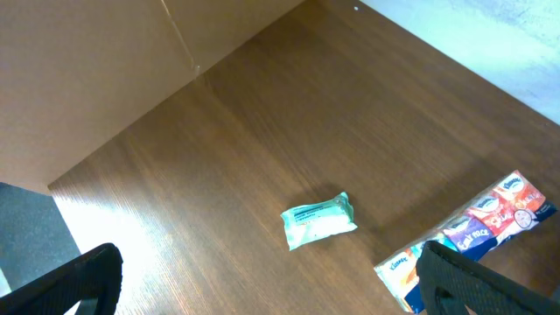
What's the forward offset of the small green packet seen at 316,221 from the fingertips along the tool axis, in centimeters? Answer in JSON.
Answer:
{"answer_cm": 29.0}
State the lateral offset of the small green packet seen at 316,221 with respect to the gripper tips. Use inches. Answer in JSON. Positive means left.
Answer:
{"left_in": -2.2}
